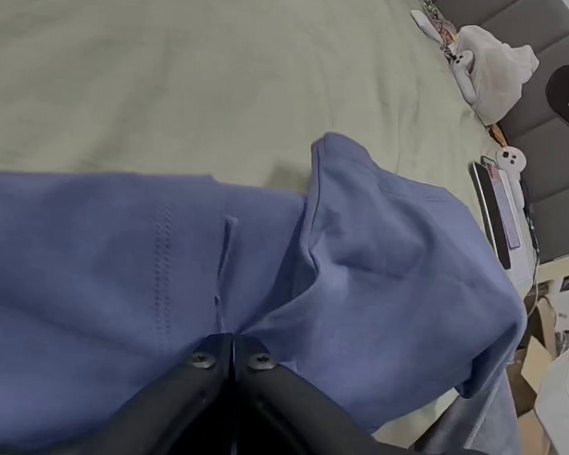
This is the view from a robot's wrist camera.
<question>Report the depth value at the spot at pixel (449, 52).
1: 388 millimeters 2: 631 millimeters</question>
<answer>2</answer>
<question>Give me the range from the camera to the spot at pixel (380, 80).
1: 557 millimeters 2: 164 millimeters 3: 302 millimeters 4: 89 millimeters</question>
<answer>3</answer>
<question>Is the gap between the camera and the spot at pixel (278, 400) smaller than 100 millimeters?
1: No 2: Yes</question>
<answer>2</answer>
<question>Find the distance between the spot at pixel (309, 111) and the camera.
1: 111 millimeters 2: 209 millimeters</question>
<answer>2</answer>
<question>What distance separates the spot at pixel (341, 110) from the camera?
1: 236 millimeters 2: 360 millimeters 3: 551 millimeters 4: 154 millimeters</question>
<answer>1</answer>
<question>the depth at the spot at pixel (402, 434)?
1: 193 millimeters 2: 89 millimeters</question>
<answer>1</answer>
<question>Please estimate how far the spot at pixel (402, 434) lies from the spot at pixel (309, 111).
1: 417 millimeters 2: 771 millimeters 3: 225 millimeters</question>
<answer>3</answer>
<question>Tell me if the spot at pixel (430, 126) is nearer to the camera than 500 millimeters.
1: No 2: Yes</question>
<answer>2</answer>
